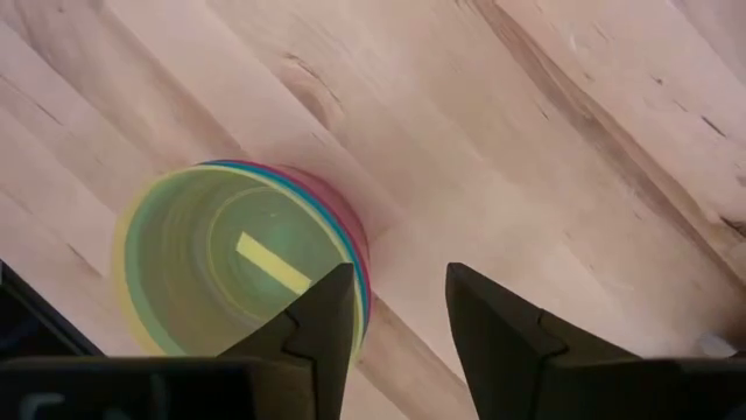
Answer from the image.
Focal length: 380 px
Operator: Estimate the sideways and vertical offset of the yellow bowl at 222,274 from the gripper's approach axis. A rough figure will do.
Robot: 92mm to the left, then 49mm down
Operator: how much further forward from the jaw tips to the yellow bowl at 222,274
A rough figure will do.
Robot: 86mm
